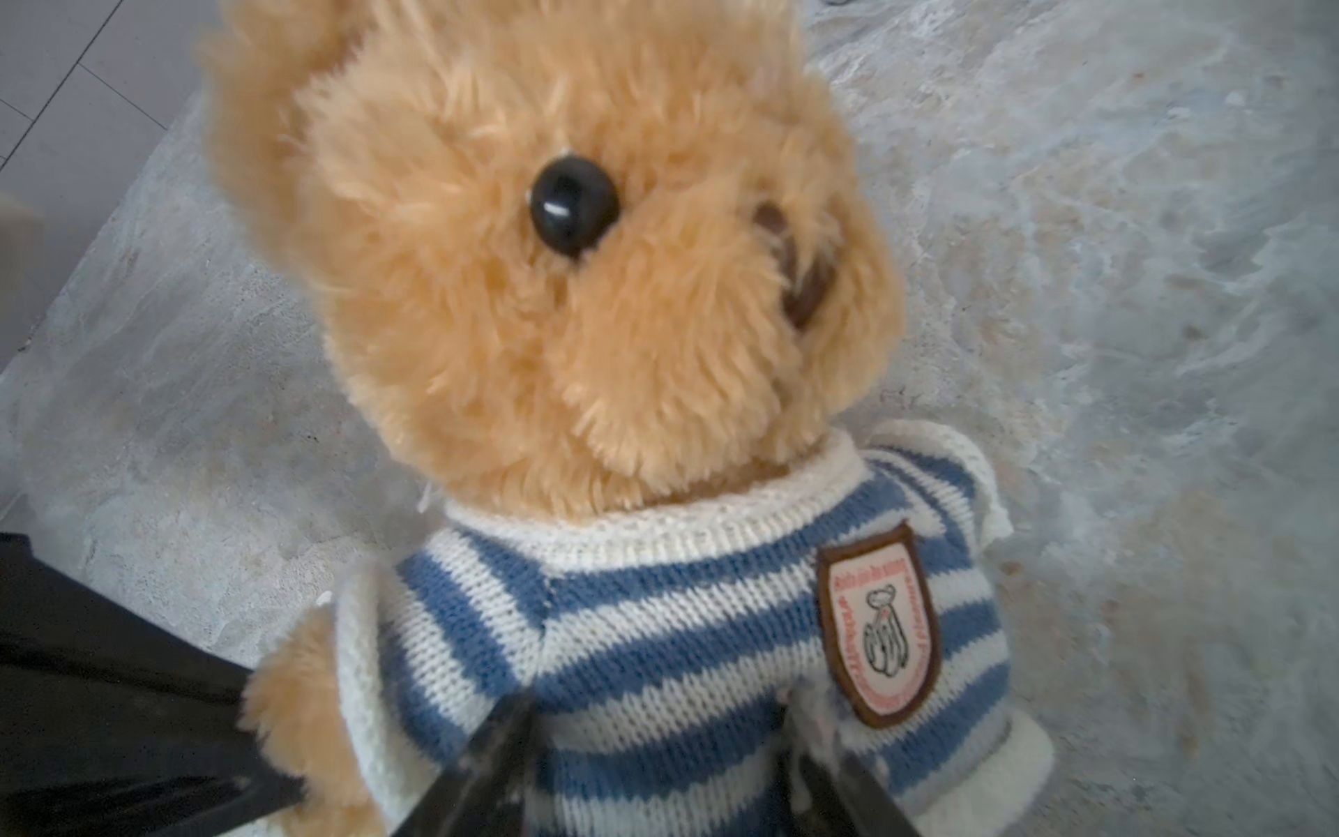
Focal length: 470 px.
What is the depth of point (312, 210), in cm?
8.5
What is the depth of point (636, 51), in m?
0.077
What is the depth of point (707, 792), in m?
0.080
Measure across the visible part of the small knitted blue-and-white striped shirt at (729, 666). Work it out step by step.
Actual size ≈ 14.0 cm
Edges: (351, 735), (998, 617)
Size in pixels = √((998 - 351)² + (735 - 617)²) = 658 px
